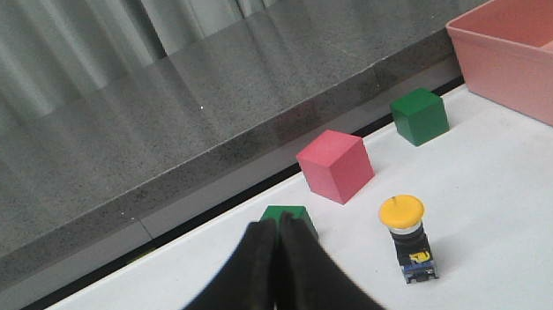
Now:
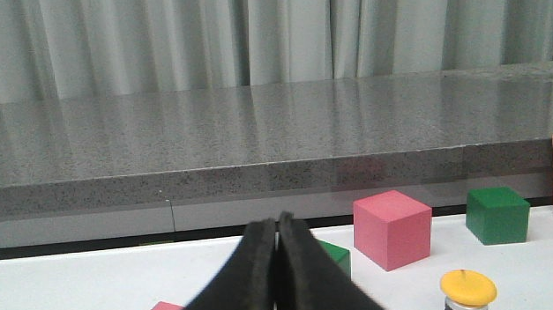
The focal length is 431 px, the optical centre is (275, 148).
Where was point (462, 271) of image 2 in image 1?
[394, 199]
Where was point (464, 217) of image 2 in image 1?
[394, 125]
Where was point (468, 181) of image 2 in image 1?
[388, 92]
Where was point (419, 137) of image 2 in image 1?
[334, 69]
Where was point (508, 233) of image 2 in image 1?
[433, 129]
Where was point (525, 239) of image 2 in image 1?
[448, 128]
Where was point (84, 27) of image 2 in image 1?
out of view
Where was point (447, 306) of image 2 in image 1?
[391, 232]
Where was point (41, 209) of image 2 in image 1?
[23, 272]
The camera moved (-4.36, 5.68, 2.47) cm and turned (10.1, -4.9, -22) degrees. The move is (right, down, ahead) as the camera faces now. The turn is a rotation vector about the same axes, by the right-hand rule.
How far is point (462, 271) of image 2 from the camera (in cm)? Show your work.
In image 1: (394, 199)
Lens distortion: small
Without the rotation = (394, 199) rotated by (-10.1, 4.9, 22) degrees = (395, 331)
Disparity in x = 395 − 462 = -67 px
Pixels from centre = 395 − 275 = 120 px
Depth = (focal length × move right − pixels from centre × move ahead) ÷ disparity = (431 × (-4.36) − 120 × 2.47) ÷ (-67) = (-1879.16 − 296.4) ÷ (-67) = -2175.56 ÷ (-67) = 32.5 cm
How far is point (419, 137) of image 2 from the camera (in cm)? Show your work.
In image 1: (334, 69)
Lens distortion: small
Without the rotation = (334, 69) rotated by (-10.1, 4.9, 22) degrees = (382, 178)
Disparity in y = 178 − 137 = 41 px
Pixels from centre = 178 − 148 = 30 px
Depth = (focal length × move down − pixels from centre × move ahead) ÷ disparity = (431 × 5.68 − 30 × 2.47) ÷ 41 = (2448.08 − 74.1) ÷ 41 = 2373.98 ÷ 41 = 57.9 cm
